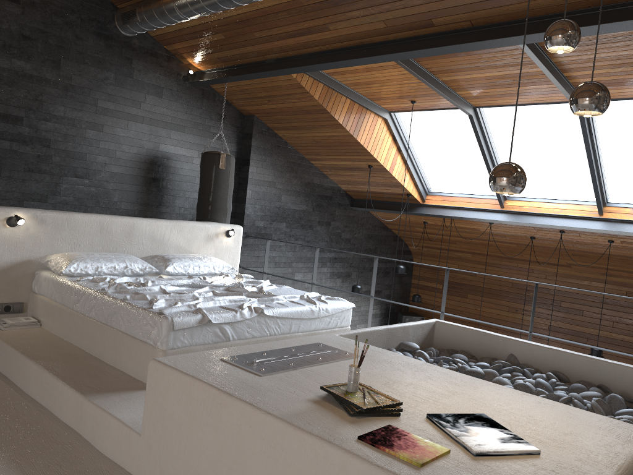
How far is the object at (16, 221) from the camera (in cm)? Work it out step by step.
Edge pixels: (6, 223), (24, 219)
True size ≈ 14.7 cm
Size in the image = √((24 − 6)² + (223 − 219)²) = 18 px
Focal length ≈ 550 px
Distance = focal length × true size / size in the image = 550 × 14.7 / 18 = 449.2 cm
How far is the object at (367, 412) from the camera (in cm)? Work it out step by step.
Edge pixels: (340, 405), (402, 411)
True size ≈ 25.2 cm
Size in the image = √((402 − 340)² + (411 − 405)²) = 62 px
Distance = focal length × true size / size in the image = 550 × 25.2 / 62 = 223.5 cm
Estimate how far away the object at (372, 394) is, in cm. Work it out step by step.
Edge pixels: (338, 401), (402, 402)
True size ≈ 25.8 cm
Size in the image = √((402 − 338)² + (402 − 401)²) = 64 px
Distance = focal length × true size / size in the image = 550 × 25.8 / 64 = 221.7 cm
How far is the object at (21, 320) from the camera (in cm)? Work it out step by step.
Edge pixels: (1, 322), (37, 320)
True size ≈ 27.6 cm
Size in the image = √((37 − 1)² + (322 − 320)²) = 36 px
Distance = focal length × true size / size in the image = 550 × 27.6 / 36 = 421.7 cm
